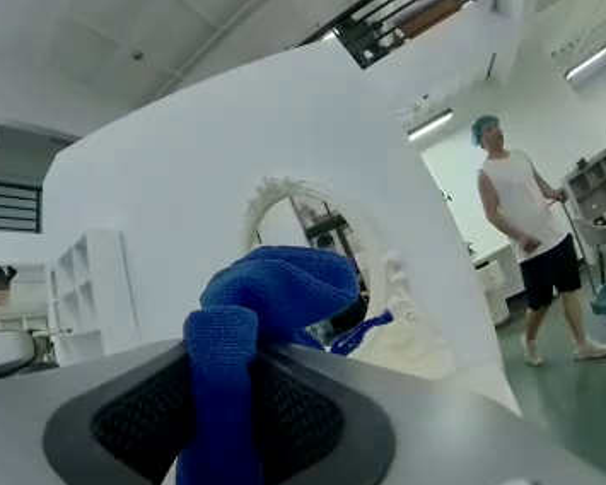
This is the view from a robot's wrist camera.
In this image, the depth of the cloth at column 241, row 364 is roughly 9 cm.
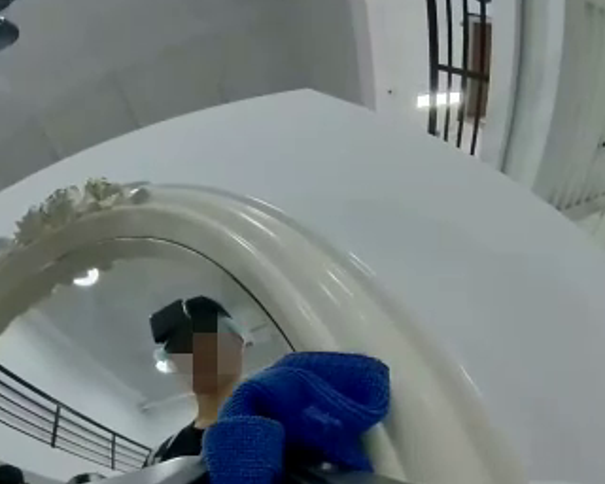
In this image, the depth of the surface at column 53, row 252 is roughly 26 cm.
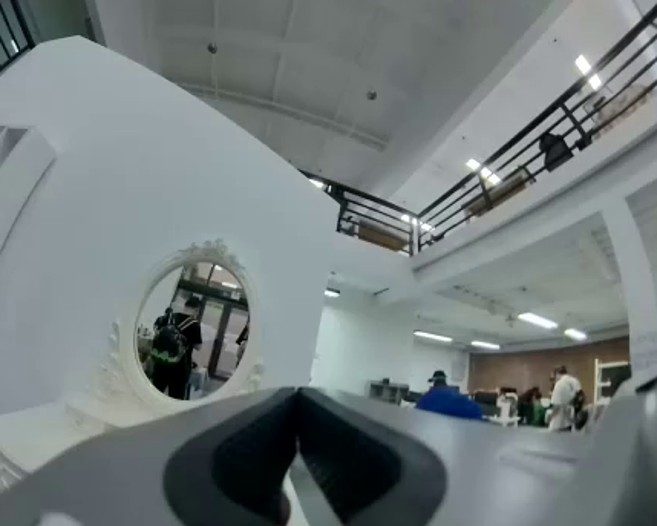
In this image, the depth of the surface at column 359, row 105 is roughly 401 cm.
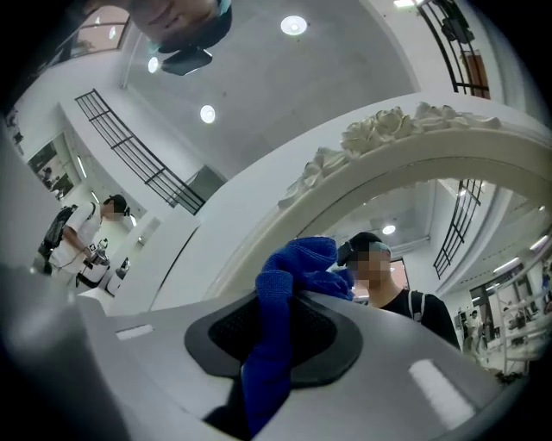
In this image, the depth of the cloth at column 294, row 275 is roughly 10 cm.
